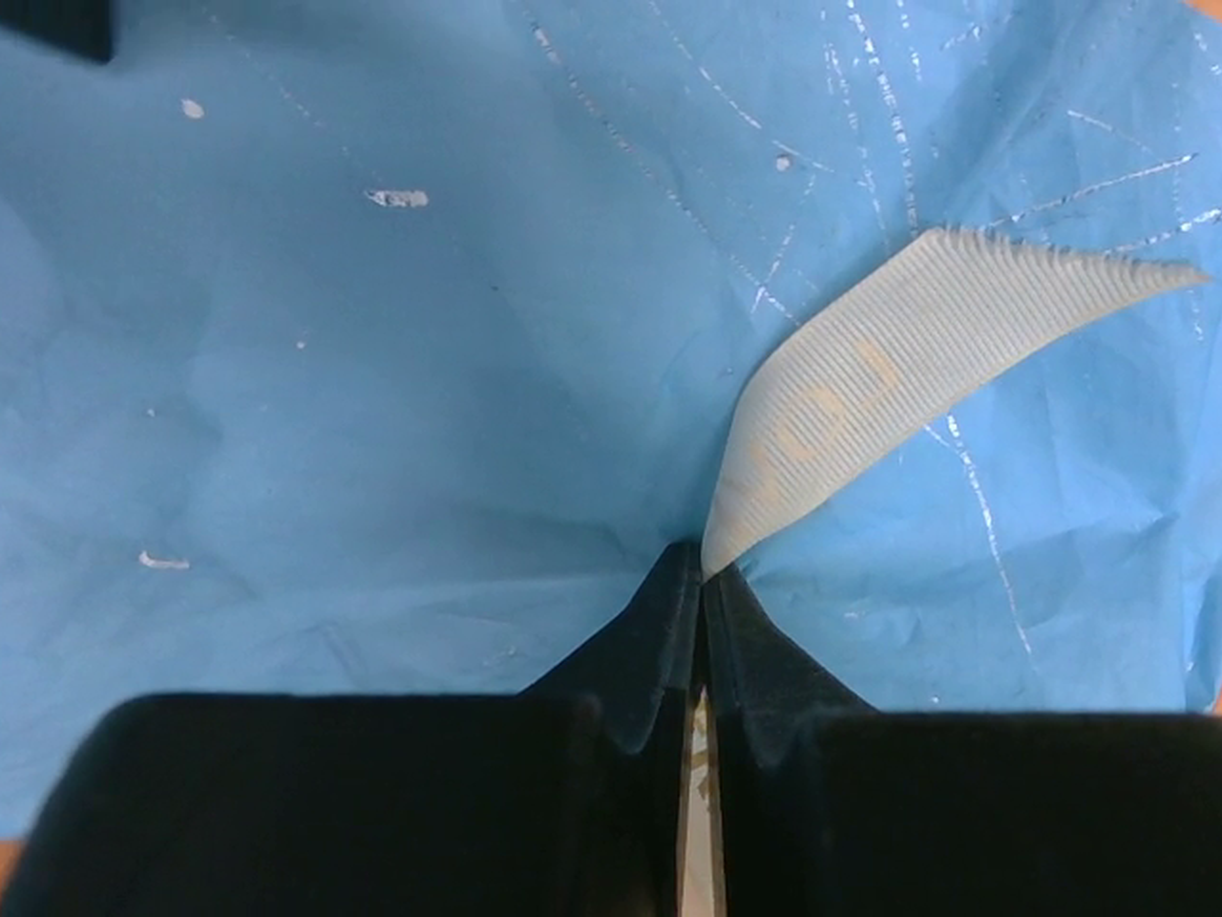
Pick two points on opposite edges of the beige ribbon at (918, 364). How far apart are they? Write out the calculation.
True size ~ 2.5 cm
Edges: (866, 278), (947, 412)
Apparent size = sqrt((947 - 866)**2 + (412 - 278)**2) = 157 px
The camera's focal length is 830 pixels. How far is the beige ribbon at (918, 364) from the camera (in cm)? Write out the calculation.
Distance from the camera = focal length * true size / apparent size = 830 * 2.5 / 157 = 13.2 cm
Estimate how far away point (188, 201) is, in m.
0.12
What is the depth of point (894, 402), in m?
0.13
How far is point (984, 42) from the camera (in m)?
0.12
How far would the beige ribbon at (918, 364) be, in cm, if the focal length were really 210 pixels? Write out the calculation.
Distance from the camera = focal length * true size / apparent size = 210 * 2.5 / 157 = 3.3 cm
